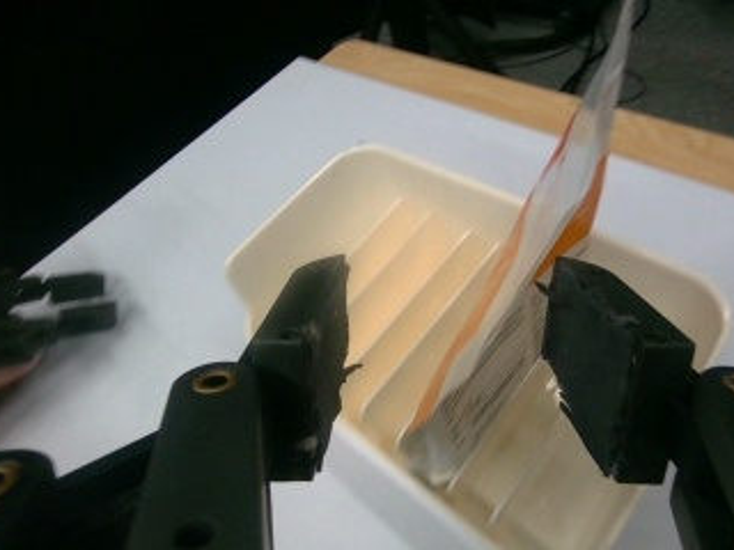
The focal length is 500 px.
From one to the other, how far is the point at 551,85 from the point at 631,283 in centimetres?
133.1

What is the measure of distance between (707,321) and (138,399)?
36.2 centimetres

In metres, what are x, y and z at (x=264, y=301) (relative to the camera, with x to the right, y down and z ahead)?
(-0.064, 0.017, 0.320)

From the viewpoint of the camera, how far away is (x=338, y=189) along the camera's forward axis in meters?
0.328

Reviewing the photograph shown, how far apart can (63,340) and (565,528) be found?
0.403m

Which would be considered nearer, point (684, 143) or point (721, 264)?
point (721, 264)

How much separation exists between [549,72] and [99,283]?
1.398 metres

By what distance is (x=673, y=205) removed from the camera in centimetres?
34.2

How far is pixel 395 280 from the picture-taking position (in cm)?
29.9

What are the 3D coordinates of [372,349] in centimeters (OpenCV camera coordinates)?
(0.4, 4.1, 27.2)

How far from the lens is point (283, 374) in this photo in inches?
2.96

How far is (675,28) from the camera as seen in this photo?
4.639ft

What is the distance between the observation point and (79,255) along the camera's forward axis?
48.8 centimetres

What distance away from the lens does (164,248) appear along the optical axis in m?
0.462

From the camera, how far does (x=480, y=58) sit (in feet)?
4.642

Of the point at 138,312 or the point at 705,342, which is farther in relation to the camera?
the point at 138,312

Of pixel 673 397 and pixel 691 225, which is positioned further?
pixel 691 225

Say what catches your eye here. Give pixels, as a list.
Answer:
- pouch (531, 276)
